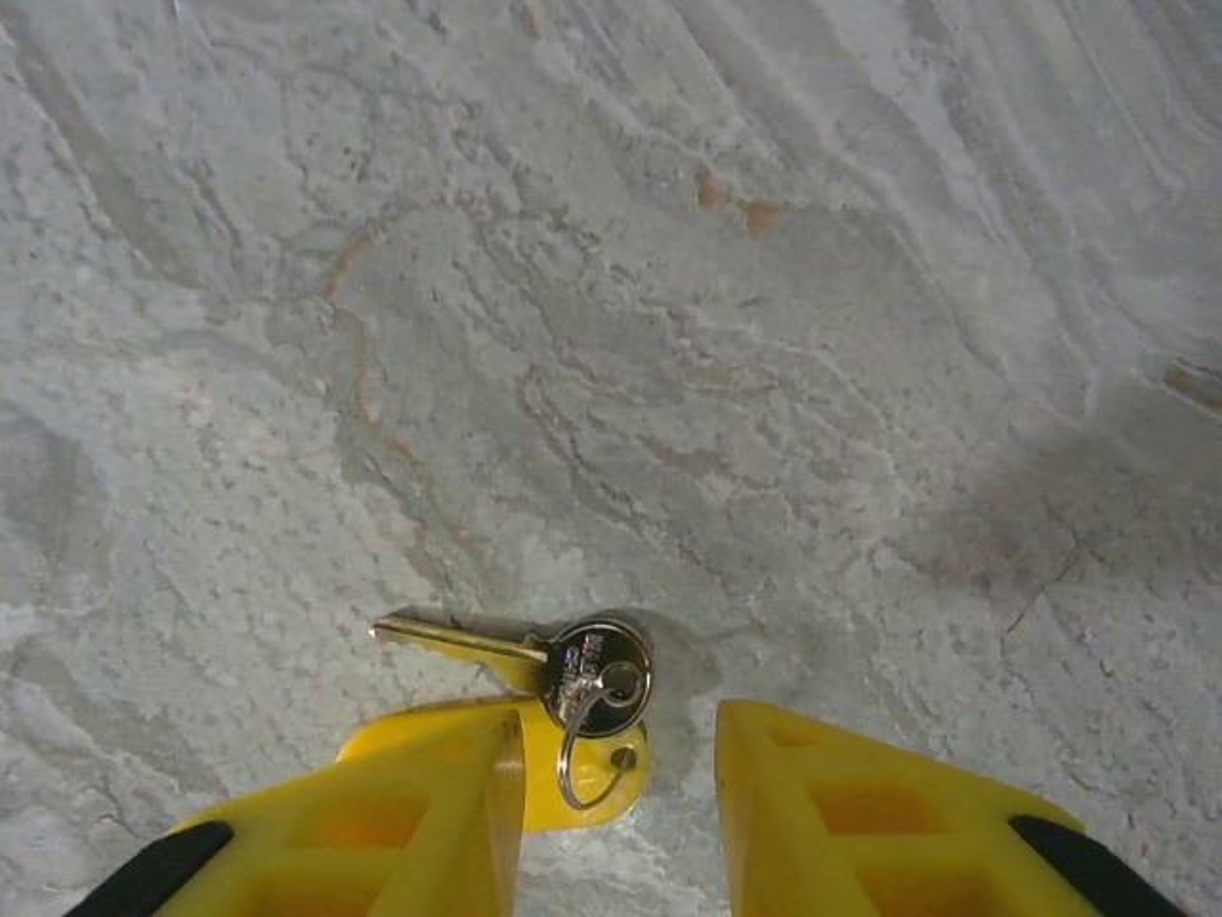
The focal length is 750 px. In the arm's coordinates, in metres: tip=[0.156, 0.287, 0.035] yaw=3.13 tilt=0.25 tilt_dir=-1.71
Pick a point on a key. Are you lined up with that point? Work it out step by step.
Key: pixel (596, 673)
Where the gripper would land: (616, 675)
Gap right in the image ≈ -0.003 m
Gap up in the image ≈ 0.000 m
Image right, in the arm's axes = (cos(yaw), sin(yaw)) = (cos(3.13), sin(3.13)) = (-1.000, 0.012)
Image up, in the arm's axes = (-sin(yaw), cos(yaw)) = (-0.012, -1.000)
Move = gap right · image right + gap up · image up = -0.003 · (-1.000, 0.012) + 0.000 · (-0.012, -1.000) = (0.003, 0.000) m
Target = tip + move = (0.156, 0.287) + (0.003, 0.000) = (0.159, 0.287) m
Length of the move = √(0.003² + 0.000²) = 0.003 m
Lined up (within 0.02 m)? 0.003 < 0.02, so yes
